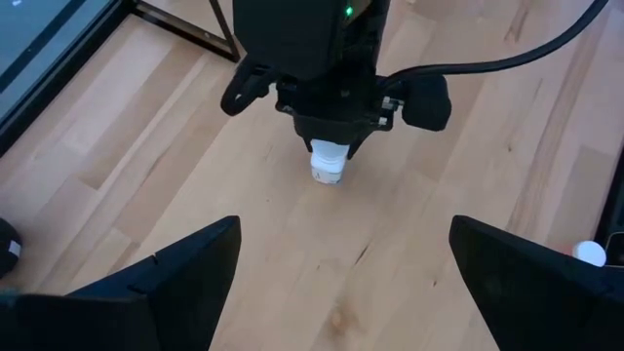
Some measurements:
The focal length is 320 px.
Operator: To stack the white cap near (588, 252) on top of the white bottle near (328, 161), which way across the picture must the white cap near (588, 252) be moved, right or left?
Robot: Left
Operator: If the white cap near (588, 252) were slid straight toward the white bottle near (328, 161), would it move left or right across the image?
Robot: Left
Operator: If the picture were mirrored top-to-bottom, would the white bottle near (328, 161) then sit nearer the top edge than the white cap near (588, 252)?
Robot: No
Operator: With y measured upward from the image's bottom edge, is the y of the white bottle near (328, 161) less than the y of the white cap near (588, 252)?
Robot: No
